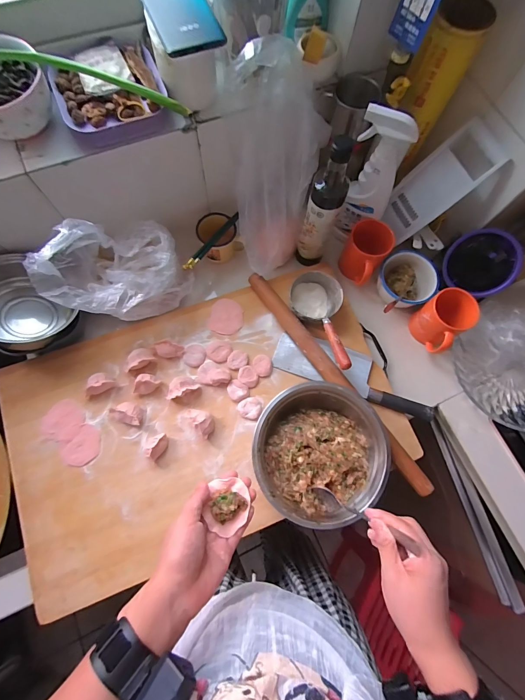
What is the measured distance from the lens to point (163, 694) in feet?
0.822

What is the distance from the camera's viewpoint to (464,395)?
0.599 m

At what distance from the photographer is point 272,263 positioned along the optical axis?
1.982 ft

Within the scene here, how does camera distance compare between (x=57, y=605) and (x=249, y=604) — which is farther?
(x=57, y=605)

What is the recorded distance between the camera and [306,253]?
63.8cm

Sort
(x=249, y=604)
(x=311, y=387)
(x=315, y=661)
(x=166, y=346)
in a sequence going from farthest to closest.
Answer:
(x=166, y=346)
(x=311, y=387)
(x=249, y=604)
(x=315, y=661)

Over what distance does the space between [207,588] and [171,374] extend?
34.6cm

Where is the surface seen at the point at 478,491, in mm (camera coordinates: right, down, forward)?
(414, 271, 608)

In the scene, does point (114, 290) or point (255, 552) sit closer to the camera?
point (114, 290)

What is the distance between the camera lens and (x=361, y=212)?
2.004 feet

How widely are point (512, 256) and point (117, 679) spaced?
0.776m

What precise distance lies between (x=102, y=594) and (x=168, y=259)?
21.30 inches

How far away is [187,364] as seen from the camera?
576 mm

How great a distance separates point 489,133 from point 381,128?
218 mm

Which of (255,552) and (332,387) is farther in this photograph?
(255,552)

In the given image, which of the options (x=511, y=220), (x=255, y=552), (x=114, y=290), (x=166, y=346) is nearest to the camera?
(x=114, y=290)

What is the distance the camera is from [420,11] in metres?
0.408

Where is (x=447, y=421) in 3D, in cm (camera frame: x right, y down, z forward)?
(35.6, 13.7, 61.1)

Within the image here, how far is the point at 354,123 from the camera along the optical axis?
1.761ft

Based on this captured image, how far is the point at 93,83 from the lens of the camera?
444 millimetres

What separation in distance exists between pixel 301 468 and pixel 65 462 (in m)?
0.390

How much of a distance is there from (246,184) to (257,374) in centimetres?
32.8

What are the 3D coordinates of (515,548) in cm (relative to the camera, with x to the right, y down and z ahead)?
(45.7, 35.8, 57.3)
